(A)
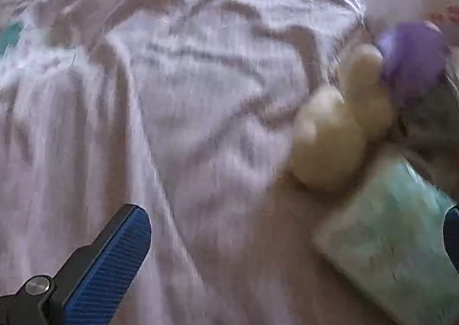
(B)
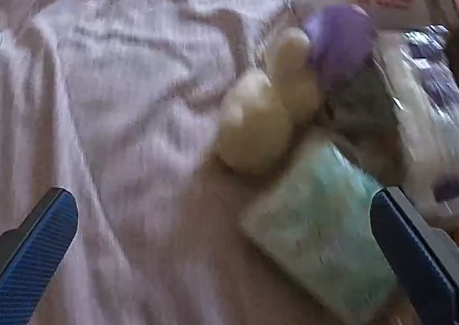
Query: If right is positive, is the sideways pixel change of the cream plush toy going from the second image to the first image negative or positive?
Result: Positive.
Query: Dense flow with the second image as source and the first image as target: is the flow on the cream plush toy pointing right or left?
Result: Right.
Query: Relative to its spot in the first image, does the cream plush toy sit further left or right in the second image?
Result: Left.
